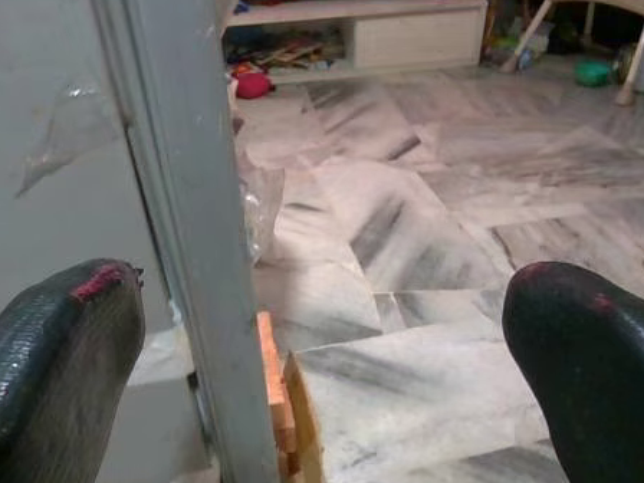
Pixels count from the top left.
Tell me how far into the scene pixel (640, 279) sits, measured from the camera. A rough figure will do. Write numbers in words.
one hundred forty centimetres
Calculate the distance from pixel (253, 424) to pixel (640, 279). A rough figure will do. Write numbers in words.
one hundred thirty-one centimetres
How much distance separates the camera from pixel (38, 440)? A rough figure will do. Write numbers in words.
six centimetres
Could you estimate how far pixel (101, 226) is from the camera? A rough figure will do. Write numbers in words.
twenty-three centimetres
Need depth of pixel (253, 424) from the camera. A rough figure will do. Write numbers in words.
thirty-five centimetres
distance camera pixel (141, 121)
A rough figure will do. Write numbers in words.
twenty-two centimetres
